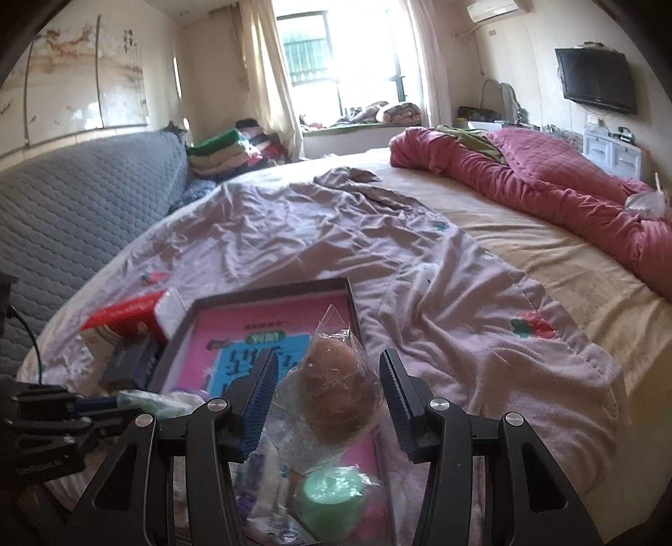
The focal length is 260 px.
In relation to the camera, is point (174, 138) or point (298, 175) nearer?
point (298, 175)

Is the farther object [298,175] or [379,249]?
[298,175]

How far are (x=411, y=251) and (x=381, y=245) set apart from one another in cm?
5.8

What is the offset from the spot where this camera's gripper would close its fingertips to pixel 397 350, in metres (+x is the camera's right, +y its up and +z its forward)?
(0.068, -0.029, 0.130)

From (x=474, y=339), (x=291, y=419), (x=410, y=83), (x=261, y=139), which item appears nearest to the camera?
(x=291, y=419)

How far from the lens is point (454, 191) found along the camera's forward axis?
0.705 m

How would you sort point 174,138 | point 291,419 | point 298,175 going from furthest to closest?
point 174,138, point 298,175, point 291,419

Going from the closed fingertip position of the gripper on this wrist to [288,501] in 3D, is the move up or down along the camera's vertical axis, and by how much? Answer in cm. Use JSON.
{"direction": "down", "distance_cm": 8.9}

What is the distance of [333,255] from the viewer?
0.435 metres

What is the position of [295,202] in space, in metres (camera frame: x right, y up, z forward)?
(-0.112, 0.267, 0.777)

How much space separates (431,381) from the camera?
21.0 cm

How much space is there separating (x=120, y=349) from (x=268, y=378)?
273mm

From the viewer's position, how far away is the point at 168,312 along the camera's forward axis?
0.281 metres

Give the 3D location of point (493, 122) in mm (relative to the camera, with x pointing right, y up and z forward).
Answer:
(1895, 1933, 2120)

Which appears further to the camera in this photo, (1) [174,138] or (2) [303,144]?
(2) [303,144]

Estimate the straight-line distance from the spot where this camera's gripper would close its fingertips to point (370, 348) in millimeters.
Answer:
138

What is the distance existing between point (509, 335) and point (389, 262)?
213 mm

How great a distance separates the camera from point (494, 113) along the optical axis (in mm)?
2151

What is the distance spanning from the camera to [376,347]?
25.9 cm

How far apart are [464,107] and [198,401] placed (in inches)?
140.48

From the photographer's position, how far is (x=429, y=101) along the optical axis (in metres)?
2.206

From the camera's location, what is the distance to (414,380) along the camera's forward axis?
9.3 cm

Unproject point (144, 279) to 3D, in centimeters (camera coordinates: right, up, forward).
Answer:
(-45.1, 2.1, 50.9)

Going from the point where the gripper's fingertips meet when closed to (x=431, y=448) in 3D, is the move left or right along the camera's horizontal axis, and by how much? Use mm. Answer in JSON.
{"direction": "right", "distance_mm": 29}

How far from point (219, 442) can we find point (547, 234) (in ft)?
2.060

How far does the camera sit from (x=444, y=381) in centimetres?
20.8

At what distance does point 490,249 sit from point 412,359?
287mm
